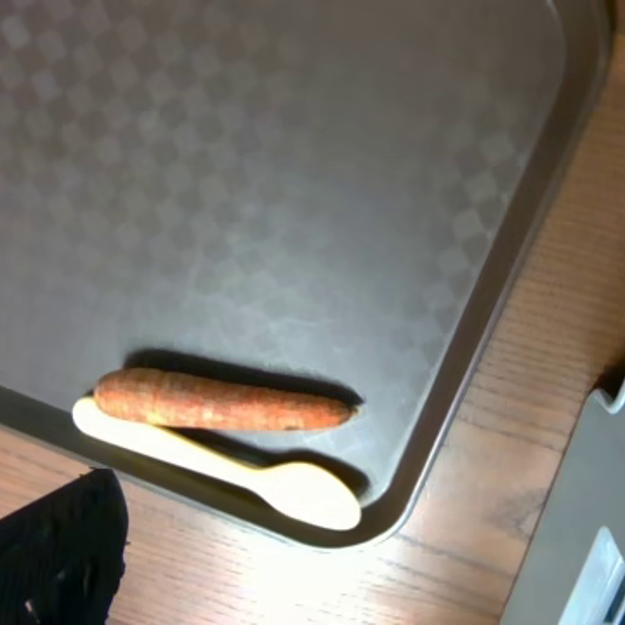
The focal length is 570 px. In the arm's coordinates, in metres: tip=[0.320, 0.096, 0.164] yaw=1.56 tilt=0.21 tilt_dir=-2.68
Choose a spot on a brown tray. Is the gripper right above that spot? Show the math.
Brown tray: pixel (219, 188)
Spot straight below the gripper: (430, 296)
Offset right in the picture ≈ -0.100 m
Offset up in the picture ≈ 0.049 m
Picture right, in the arm's axes = (cos(yaw), sin(yaw)) = (cos(1.56), sin(1.56)) = (0.011, 1.000)
Picture up, in the arm's axes = (-sin(yaw), cos(yaw)) = (-1.000, 0.011)
Move = offset right * picture right + offset up * picture up = -0.100 * (0.011, 1.000) + 0.049 * (-1.000, 0.011) = (-0.050, -0.099) m
New position = tip + move = (0.320, 0.096) + (-0.050, -0.099) = (0.270, -0.003) m
Length of the move = sqrt((-0.050)^2 + (-0.099)^2) = 0.111 m
Lined up (within 0.02 m)? 0.111 >= 0.02, so no
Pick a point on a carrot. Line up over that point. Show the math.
Carrot: pixel (162, 398)
Spot straight below the gripper: (430, 296)
Offset right in the picture ≈ -0.125 m
Offset up in the picture ≈ -0.048 m
Picture right, in the arm's axes = (cos(yaw), sin(yaw)) = (cos(1.56), sin(1.56)) = (0.011, 1.000)
Picture up, in the arm's axes = (-sin(yaw), cos(yaw)) = (-1.000, 0.011)
Move = offset right * picture right + offset up * picture up = -0.125 * (0.011, 1.000) + (-0.048) * (-1.000, 0.011) = (0.047, -0.126) m
New position = tip + move = (0.320, 0.096) + (0.047, -0.126) = (0.367, -0.030) m
Length of the move = sqrt(0.047^2 + (-0.126)^2) = 0.134 m
Lined up before the move (within 0.02 m)? 0.134 >= 0.02, so no
